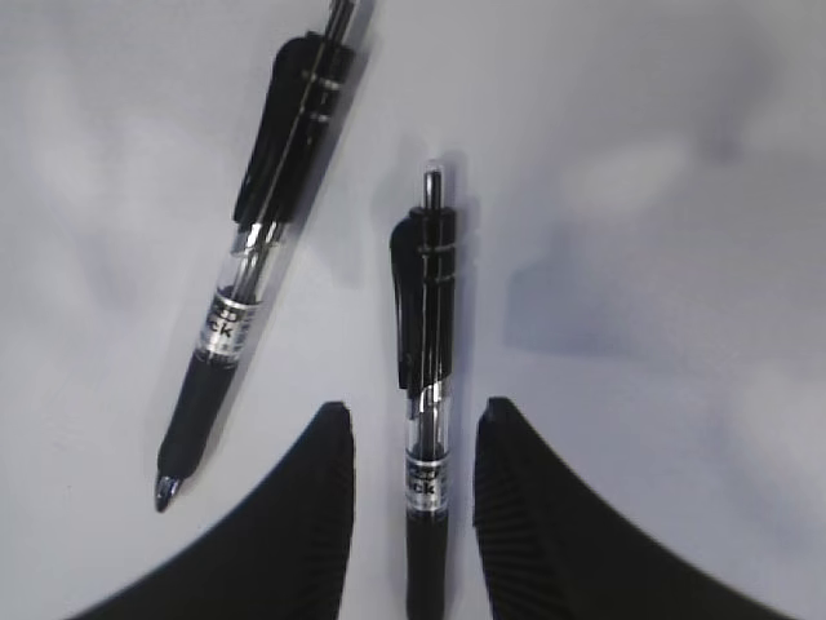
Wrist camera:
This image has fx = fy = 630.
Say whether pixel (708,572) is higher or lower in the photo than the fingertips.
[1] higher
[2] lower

[2]

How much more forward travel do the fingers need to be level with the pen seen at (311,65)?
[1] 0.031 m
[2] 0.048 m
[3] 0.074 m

[2]

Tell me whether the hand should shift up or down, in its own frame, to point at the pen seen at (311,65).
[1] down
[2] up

[2]

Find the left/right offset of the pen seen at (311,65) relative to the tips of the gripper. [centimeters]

2.0 cm left

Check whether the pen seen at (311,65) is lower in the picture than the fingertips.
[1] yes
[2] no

[2]

